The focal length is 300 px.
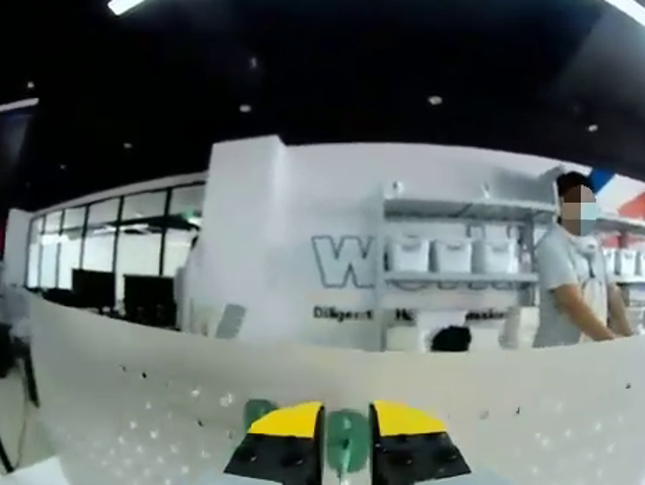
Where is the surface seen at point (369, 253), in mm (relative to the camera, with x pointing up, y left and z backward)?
(-99, -417, -2625)

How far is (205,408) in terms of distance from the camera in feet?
0.54

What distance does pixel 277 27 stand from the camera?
1517 millimetres

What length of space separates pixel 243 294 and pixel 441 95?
2.34 metres

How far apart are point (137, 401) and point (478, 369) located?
0.25 metres

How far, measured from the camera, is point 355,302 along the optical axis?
258.3 cm

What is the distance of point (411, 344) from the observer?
6.686 feet

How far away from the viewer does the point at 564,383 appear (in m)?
0.12

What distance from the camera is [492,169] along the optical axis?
8.197 feet

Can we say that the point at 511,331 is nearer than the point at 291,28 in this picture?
No

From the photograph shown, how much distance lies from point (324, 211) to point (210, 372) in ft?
8.59

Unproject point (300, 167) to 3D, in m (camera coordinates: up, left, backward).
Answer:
(0.750, 0.220, -2.875)

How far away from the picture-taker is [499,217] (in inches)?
90.22

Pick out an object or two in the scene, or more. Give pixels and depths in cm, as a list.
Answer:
- person [578,283]: 89.9 cm

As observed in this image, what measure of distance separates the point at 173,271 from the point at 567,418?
397.5 centimetres

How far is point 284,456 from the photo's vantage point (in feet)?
0.21

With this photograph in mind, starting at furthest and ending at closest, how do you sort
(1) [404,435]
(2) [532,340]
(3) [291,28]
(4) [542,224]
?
(4) [542,224], (2) [532,340], (3) [291,28], (1) [404,435]

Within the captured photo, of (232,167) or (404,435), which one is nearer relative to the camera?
(404,435)
